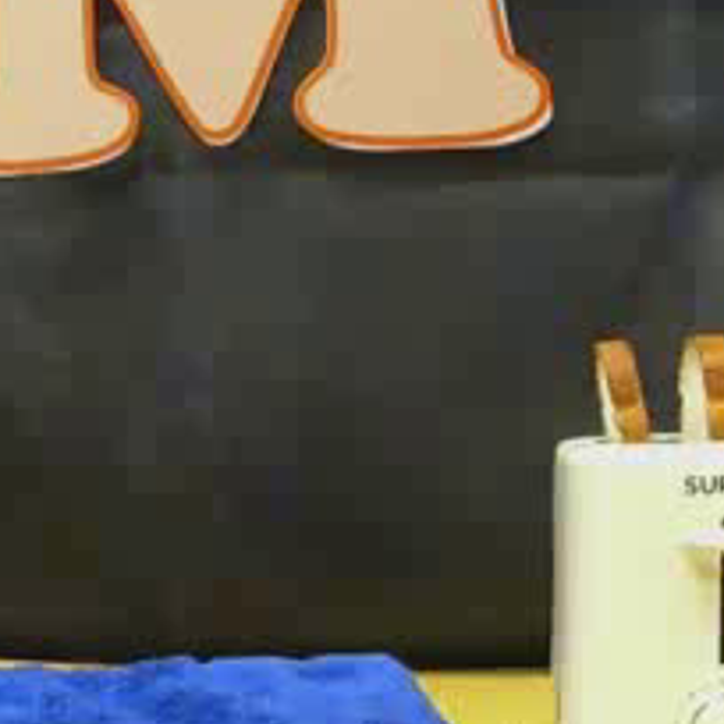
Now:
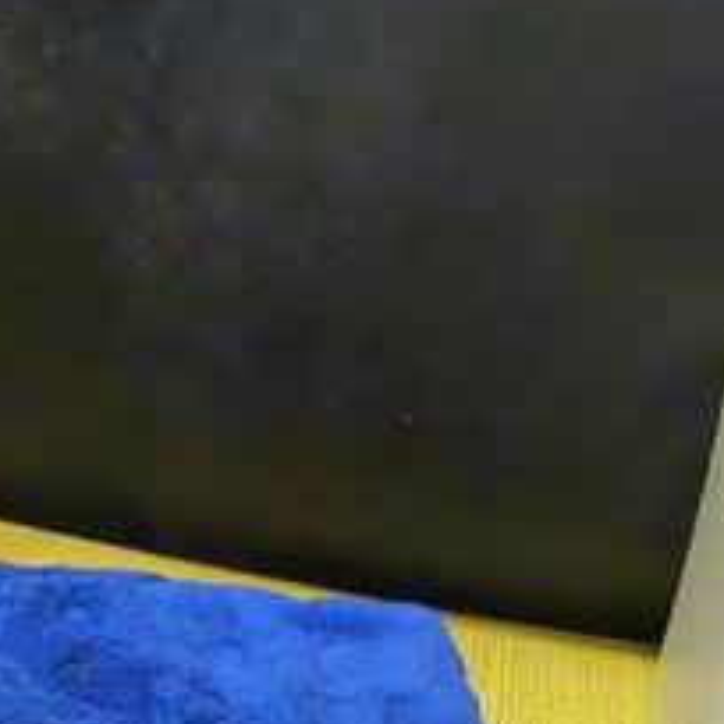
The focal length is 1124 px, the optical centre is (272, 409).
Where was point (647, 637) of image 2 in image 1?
[543, 649]
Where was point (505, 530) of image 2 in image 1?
[433, 600]
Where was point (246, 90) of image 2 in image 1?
[199, 325]
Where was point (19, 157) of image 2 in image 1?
[45, 389]
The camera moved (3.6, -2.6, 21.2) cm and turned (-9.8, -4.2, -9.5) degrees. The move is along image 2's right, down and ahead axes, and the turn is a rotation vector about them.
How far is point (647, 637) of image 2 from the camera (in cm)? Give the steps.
In image 1: (543, 649)
Lens distortion: too large to triangulate
Depth ~ 50.1 cm
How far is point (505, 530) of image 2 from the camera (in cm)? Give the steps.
In image 1: (433, 600)
Lens distortion: too large to triangulate
Depth ~ 49.5 cm
